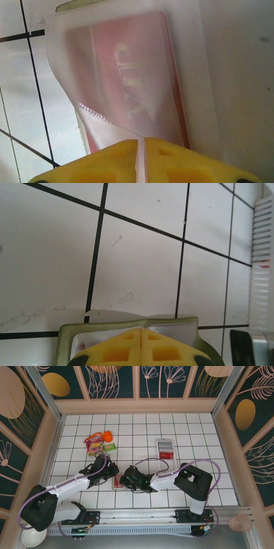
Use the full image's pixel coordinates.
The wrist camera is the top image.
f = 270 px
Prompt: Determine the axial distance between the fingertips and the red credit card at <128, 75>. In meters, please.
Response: 0.025 metres

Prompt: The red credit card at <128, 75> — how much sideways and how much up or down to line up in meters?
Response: left 0.005 metres / up 0.016 metres

